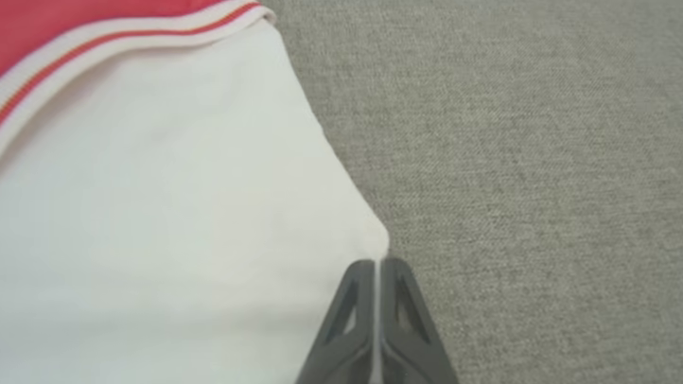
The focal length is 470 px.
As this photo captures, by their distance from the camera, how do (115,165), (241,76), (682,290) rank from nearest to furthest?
1. (682,290)
2. (115,165)
3. (241,76)

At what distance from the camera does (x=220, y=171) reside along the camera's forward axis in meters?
0.120

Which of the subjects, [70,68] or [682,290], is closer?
[682,290]

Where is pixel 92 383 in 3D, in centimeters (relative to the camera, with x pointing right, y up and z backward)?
(-4.7, -3.6, -8.8)

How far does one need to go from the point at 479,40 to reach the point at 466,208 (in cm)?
7.3

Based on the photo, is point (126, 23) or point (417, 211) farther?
point (126, 23)

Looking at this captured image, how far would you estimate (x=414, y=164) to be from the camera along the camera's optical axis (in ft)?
0.405

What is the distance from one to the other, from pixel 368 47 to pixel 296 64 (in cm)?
2.4

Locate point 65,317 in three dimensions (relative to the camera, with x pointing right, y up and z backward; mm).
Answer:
(-55, -25, -95)

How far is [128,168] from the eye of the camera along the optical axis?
0.392ft

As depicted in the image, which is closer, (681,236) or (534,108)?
(681,236)

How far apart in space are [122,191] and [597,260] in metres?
0.114

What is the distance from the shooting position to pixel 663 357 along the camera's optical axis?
88 millimetres

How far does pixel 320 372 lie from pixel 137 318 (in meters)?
0.044

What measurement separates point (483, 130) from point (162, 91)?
0.291 feet

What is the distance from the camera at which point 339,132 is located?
131mm

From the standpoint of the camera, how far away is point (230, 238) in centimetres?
10.8

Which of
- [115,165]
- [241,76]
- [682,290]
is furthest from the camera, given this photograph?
[241,76]

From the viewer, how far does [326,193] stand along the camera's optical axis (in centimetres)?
11.7

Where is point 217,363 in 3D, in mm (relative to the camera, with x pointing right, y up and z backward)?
(-24, -34, -90)

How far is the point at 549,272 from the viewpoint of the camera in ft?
0.336

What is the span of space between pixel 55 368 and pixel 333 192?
68mm

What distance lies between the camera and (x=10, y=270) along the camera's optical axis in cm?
10.2
